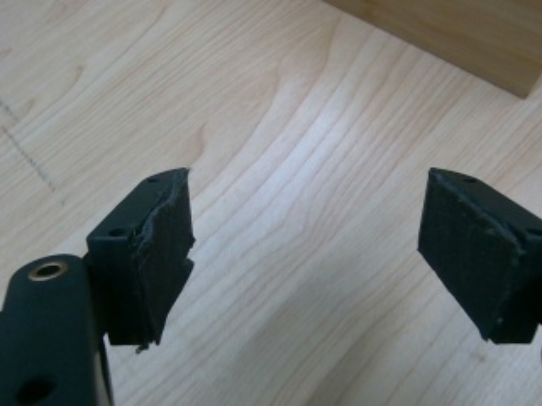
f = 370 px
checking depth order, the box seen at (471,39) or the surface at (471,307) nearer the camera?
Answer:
surface at (471,307)
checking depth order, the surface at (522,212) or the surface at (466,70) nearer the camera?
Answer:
surface at (522,212)
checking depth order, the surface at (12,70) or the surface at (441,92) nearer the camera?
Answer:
surface at (441,92)
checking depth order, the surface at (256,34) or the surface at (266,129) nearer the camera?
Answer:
surface at (266,129)
